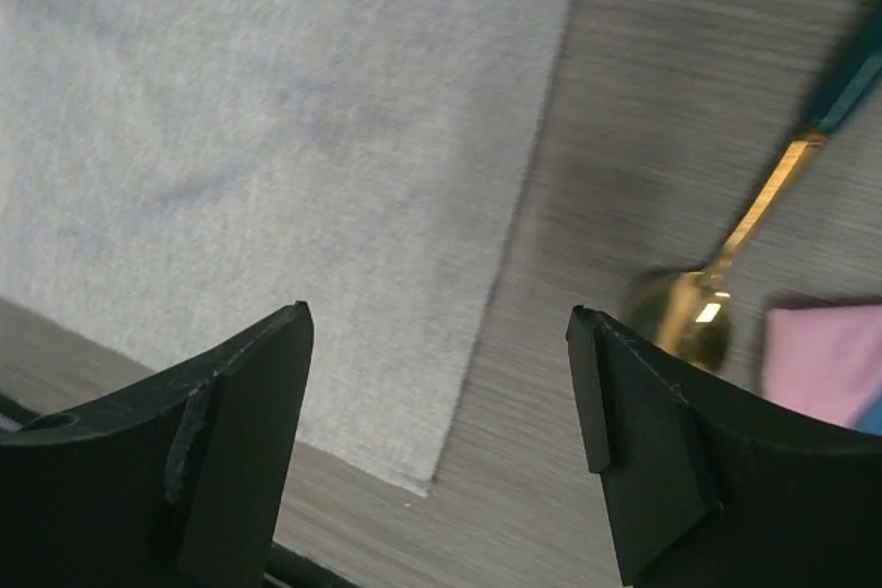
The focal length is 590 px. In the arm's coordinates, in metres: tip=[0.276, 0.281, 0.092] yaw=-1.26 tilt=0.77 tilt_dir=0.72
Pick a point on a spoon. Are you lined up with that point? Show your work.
Spoon: pixel (678, 312)
Spot straight below the gripper: (520, 267)
Error right in the picture ≈ 0.057 m
Error up in the picture ≈ -0.010 m
Picture right, in the arm's axes = (cos(yaw), sin(yaw)) = (cos(-1.26), sin(-1.26)) = (0.306, -0.952)
Picture up, in the arm's axes = (-sin(yaw), cos(yaw)) = (0.952, 0.306)
Move = error right × picture right + error up × picture up = 0.057 × (0.306, -0.952) + (-0.010) × (0.952, 0.306) = (0.008, -0.057) m
Goal = tip + move = (0.276, 0.281) + (0.008, -0.057) = (0.284, 0.224) m
Distance to move = √(0.008² + (-0.057)²) = 0.058 m
Lined up (within 0.02 m)? 0.058 ≥ 0.02, so no
